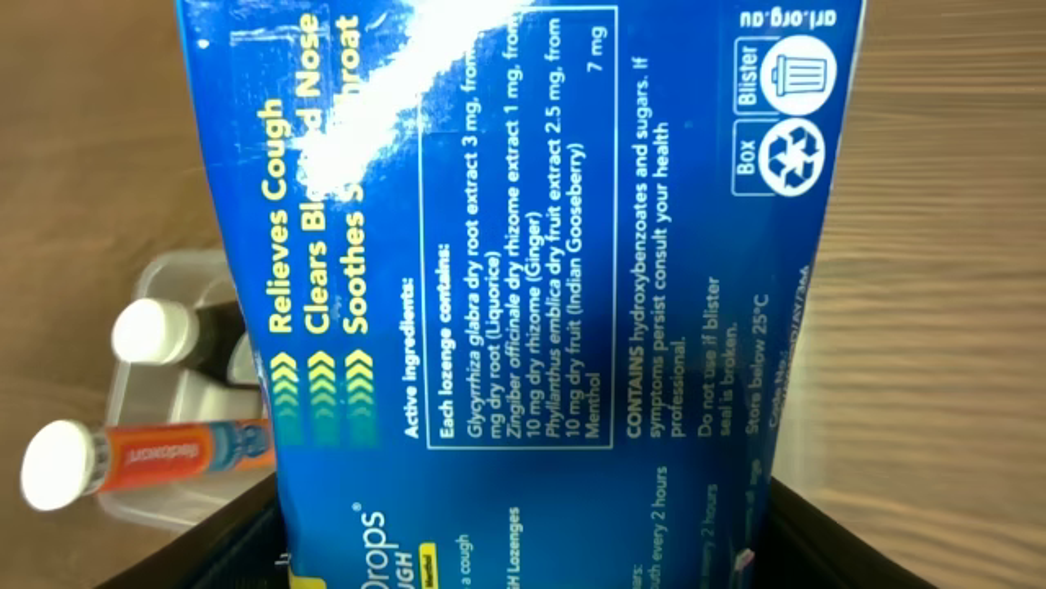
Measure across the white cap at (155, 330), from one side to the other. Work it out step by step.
Actual size: about 3.0 cm
Edge pixels: (152, 364), (158, 300)
Size in the image = sqrt((158 - 152)^2 + (364 - 300)^2) = 64 px
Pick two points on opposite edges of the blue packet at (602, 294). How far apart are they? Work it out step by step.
Actual size: about 7.1 cm
Edge pixels: (239, 294), (806, 294)
Size in the image = 806 - 239 = 567 px
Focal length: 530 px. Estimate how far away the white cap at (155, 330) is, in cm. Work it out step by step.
Depth = focal length * actual size / size in the image = 530 * 3.0 / 64 = 24.8 cm
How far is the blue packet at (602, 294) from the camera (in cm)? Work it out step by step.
Depth = focal length * actual size / size in the image = 530 * 7.1 / 567 = 6.6 cm
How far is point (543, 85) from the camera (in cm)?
6.1
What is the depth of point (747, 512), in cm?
6.9
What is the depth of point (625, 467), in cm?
6.9
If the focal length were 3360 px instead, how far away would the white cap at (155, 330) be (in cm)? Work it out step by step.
Depth = focal length * actual size / size in the image = 3360 * 3.0 / 64 = 157.5 cm
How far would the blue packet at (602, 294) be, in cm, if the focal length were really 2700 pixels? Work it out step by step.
Depth = focal length * actual size / size in the image = 2700 * 7.1 / 567 = 33.8 cm
